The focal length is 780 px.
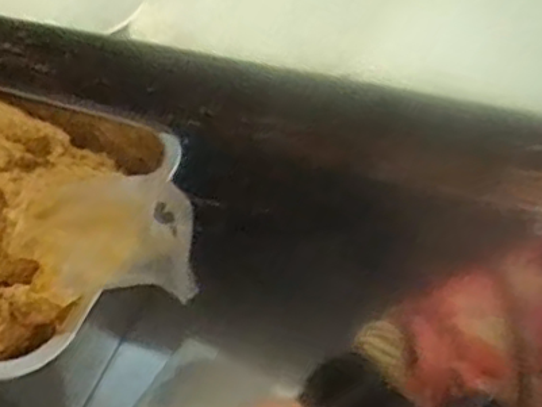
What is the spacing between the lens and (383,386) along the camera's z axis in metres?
0.355

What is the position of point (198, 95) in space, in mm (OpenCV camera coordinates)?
(-62, -92, 655)

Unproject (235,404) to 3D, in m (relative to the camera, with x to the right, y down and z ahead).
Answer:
(-0.030, 0.161, 0.642)

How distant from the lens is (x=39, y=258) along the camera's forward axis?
0.535 meters

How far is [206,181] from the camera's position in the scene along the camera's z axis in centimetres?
72.9

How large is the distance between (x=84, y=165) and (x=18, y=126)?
6.3 centimetres

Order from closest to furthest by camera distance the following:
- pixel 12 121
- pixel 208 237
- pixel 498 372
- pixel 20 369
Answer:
pixel 498 372
pixel 20 369
pixel 12 121
pixel 208 237

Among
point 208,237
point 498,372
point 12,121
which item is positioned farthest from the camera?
point 208,237

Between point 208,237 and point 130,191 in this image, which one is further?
point 208,237

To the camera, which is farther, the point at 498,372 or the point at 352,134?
the point at 352,134

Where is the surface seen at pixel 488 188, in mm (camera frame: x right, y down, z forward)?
(172, -13, 658)

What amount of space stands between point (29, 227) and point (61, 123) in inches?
5.72

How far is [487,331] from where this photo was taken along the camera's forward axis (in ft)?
1.201

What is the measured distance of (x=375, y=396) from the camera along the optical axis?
0.351m

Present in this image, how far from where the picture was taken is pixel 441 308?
375mm

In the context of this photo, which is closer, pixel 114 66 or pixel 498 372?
pixel 498 372

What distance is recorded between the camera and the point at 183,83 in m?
0.648

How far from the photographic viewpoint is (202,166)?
72.1cm

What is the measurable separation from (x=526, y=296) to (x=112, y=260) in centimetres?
26.1

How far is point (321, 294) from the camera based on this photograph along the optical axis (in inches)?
30.78

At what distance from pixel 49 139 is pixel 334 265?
29.9 cm

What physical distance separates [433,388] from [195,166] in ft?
1.362

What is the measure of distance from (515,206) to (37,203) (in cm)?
38.1
